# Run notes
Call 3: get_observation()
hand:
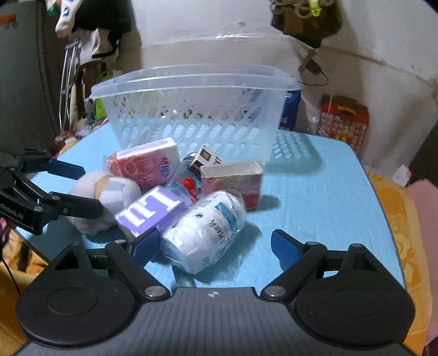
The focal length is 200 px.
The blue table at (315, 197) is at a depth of 0.231 m.
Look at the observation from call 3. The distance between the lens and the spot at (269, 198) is 0.232 m.
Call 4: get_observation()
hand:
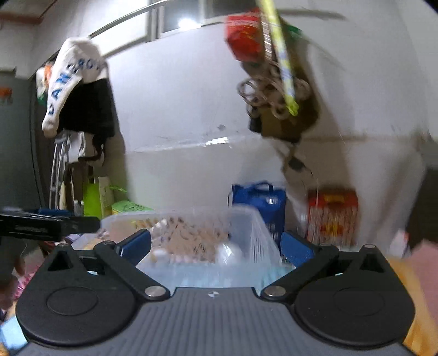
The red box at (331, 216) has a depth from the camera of 0.864 m.
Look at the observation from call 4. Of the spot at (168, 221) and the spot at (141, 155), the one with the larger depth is the spot at (141, 155).
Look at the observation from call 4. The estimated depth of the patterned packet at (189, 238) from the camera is 0.383 m.
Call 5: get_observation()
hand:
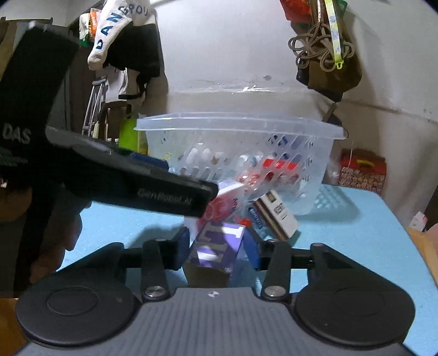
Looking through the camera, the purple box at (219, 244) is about 0.119 m away.
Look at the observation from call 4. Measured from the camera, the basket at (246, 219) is 0.356 m away.
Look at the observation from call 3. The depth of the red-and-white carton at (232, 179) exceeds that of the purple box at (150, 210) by 0.026 m.
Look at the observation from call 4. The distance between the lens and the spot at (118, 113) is 1.120 m.
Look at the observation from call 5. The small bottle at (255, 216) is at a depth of 0.218 m.
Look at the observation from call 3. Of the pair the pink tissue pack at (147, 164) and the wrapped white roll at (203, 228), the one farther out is the pink tissue pack.
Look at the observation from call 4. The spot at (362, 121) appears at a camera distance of 0.765 m.
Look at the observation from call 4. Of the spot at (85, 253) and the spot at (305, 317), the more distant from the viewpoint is the spot at (85, 253).
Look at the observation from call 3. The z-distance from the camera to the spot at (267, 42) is 0.771 m.
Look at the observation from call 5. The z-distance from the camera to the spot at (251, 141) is 0.230 m.
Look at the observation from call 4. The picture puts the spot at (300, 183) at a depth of 0.921 m.
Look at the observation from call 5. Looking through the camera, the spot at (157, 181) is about 0.094 m away.
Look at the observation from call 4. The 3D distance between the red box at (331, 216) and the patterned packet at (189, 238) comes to 0.773 m.
